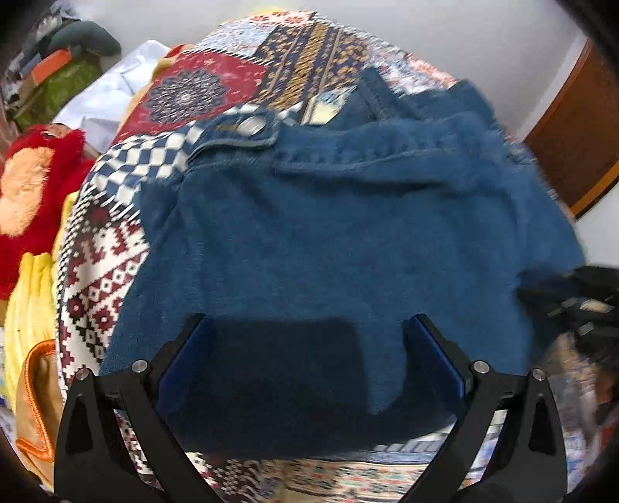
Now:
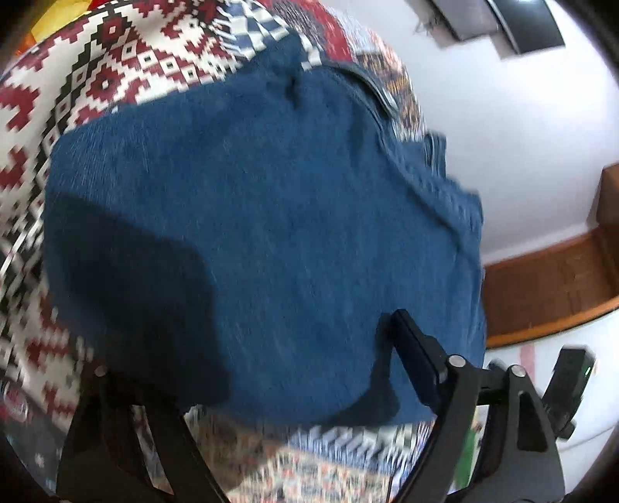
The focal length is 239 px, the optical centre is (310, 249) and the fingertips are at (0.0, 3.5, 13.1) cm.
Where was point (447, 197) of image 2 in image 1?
[410, 146]
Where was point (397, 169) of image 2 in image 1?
[322, 175]
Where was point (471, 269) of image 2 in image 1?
[494, 198]
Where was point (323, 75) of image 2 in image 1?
[190, 179]
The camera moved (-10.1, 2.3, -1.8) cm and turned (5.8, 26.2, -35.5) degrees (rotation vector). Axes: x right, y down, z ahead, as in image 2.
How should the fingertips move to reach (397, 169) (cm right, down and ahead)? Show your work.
Match in image 1: (322, 175)
Lens distortion: small
Corrected for the turn = (322, 175) rotated by (-5.8, -26.2, 35.5) degrees = (252, 185)
Parallax in x = 252 - 397 = -145 px
Pixels from centre = 252 - 310 = -58 px
Depth = (focal length * move right - pixels from centre * move ahead) / parallax = (239 * (-10.1) - (-58) * (-1.8)) / (-145) = (-2413.9 - 104.4) / (-145) = -2518.3 / (-145) = 17.4 cm
Right of the camera ~ 7.0 cm
Down from the camera ~ -6.4 cm
From the fingertips = (right, down, depth) - fingertips = (7.0, -6.4, 17.4) - (0.0, 3.5, 13.1) = (7.0, -9.9, 4.3) cm
Between the fingers? no
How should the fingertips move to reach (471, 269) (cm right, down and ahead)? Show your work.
Match in image 1: (494, 198)
Lens distortion: noticeable, but triangulation still works here
Corrected for the turn = (494, 198) rotated by (-5.8, -26.2, 35.5) degrees = (353, 294)
Parallax in x = 353 - 471 = -118 px
Pixels from centre = 353 - 310 = 43 px
Depth = (focal length * move right - pixels from centre * move ahead) / parallax = (239 * (-10.1) - 43 * (-1.8)) / (-118) = (-2413.9 - (-77.4)) / (-118) = -2336.5 / (-118) = 19.8 cm
Right of the camera ~ 16.1 cm
Down from the camera ~ 2.0 cm
From the fingertips = (right, down, depth) - fingertips = (16.1, 2.0, 19.8) - (0.0, 3.5, 13.1) = (16.1, -1.5, 6.7) cm
Between the fingers? no
